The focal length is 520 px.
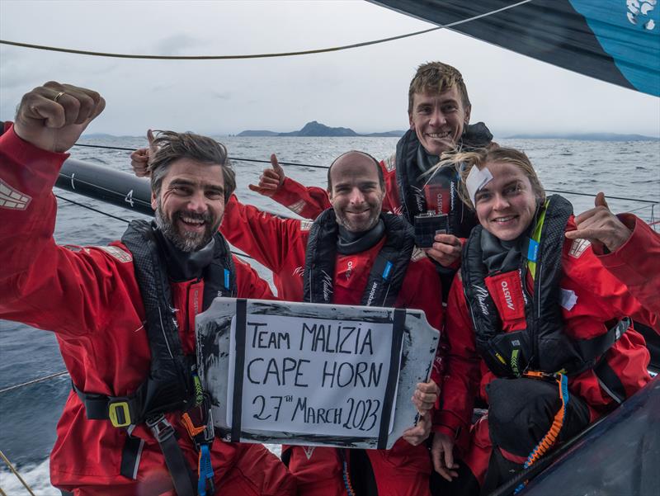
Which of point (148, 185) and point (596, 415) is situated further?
point (148, 185)

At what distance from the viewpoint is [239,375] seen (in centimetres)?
157

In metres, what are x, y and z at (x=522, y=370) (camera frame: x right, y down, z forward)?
(0.59, 0.38, 1.61)

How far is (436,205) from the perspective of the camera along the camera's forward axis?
7.47 feet

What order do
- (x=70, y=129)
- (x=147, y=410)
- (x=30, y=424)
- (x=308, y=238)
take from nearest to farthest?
(x=70, y=129) → (x=147, y=410) → (x=308, y=238) → (x=30, y=424)

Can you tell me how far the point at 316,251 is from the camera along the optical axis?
194cm

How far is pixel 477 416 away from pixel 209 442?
39.4 inches

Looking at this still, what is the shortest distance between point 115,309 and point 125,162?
38.9 ft

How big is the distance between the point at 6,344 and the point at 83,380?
2751 mm

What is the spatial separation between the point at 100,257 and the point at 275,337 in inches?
21.4

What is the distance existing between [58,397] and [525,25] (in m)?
3.64

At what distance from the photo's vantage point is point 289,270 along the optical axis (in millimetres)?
2246

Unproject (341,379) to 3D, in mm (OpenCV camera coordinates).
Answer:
(37, 402, 1600)

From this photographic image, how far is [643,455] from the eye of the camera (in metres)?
0.91

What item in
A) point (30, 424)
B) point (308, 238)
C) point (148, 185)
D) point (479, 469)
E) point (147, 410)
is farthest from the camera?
point (148, 185)

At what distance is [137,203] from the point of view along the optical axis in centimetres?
327

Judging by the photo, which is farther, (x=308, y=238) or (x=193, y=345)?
(x=308, y=238)

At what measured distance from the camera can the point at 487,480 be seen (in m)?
1.62

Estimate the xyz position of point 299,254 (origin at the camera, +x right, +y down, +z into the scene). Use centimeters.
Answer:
(-13, 3, 221)

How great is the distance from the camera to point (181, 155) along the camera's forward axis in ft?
5.55

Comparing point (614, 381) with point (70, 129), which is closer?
point (70, 129)

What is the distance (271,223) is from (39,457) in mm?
1555

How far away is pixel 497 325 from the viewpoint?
5.54 feet
